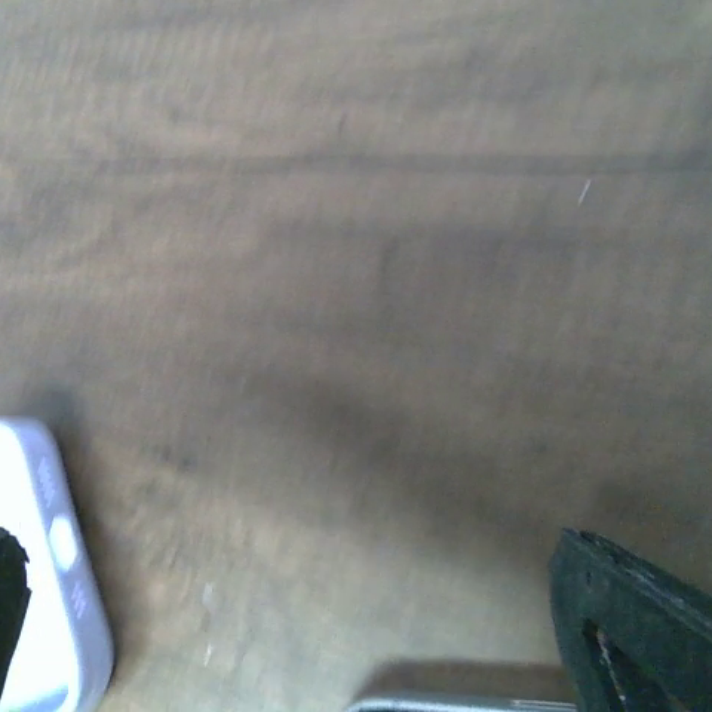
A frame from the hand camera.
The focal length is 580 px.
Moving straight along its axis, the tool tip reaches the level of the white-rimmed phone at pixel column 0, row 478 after 5.8 cm.
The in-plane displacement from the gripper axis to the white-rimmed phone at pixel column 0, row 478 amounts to 8.0 cm to the left and 2.7 cm down.
